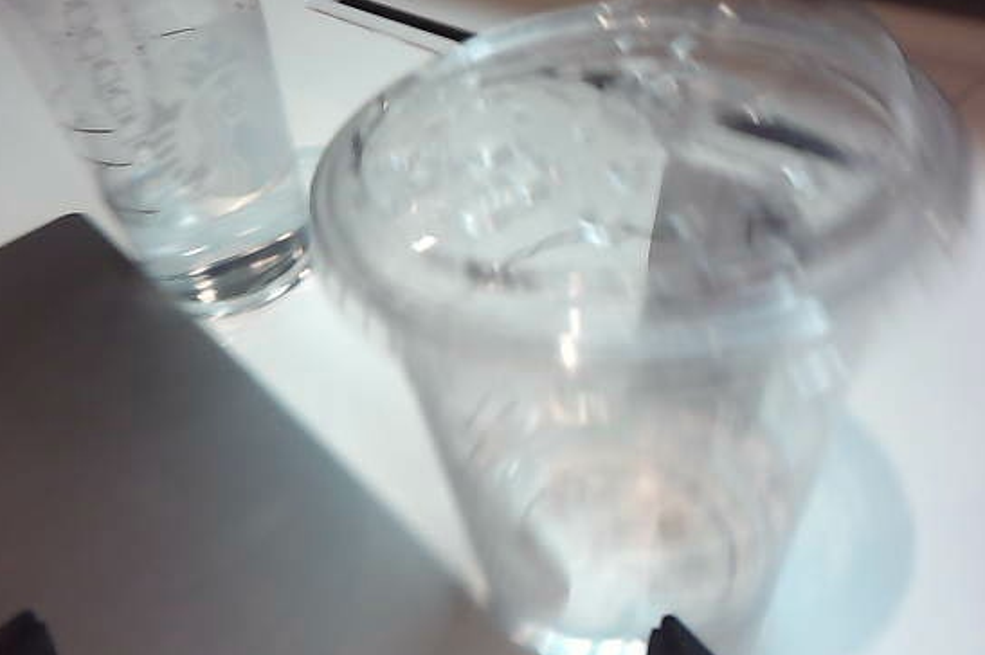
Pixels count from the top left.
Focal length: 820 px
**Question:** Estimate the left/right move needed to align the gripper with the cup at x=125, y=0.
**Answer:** left by 80 millimetres

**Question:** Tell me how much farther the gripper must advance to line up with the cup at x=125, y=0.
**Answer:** around 181 millimetres

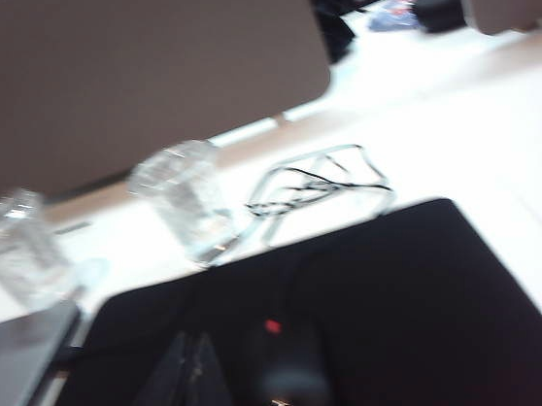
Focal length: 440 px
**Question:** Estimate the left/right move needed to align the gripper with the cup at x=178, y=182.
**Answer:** left by 49 millimetres

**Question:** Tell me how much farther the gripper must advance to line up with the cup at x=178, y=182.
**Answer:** around 271 millimetres

